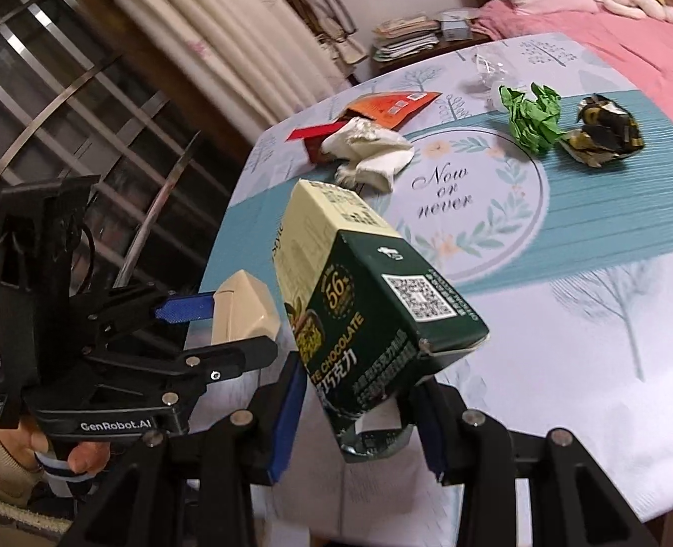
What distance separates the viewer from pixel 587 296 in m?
0.154

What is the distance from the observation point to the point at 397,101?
34.8 cm

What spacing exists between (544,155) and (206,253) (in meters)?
0.728

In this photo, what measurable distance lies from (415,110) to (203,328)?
394 mm

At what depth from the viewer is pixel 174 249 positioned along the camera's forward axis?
0.642 meters

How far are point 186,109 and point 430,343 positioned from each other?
884mm

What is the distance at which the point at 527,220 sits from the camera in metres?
0.204

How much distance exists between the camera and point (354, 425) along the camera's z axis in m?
0.086

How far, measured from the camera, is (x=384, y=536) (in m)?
0.146

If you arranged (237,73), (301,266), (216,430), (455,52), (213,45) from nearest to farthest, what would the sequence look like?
(216,430) < (301,266) < (455,52) < (213,45) < (237,73)

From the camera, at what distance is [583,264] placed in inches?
6.46

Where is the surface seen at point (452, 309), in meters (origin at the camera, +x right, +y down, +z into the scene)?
(0.031, 0.009, 0.077)

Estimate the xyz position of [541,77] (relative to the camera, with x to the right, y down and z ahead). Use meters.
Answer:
(0.259, -0.258, 0.269)

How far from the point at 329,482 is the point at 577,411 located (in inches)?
6.93

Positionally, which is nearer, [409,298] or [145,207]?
[409,298]

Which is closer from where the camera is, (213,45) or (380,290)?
(380,290)

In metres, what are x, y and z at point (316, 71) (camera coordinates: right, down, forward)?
(-0.068, -0.600, 0.767)

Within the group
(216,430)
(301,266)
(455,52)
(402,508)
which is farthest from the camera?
(455,52)

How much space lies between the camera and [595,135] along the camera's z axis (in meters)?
0.157

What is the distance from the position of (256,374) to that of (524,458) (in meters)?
0.258

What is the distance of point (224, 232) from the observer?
0.454 m

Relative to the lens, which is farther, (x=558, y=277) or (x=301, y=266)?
(x=558, y=277)

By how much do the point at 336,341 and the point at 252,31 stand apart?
0.823 meters
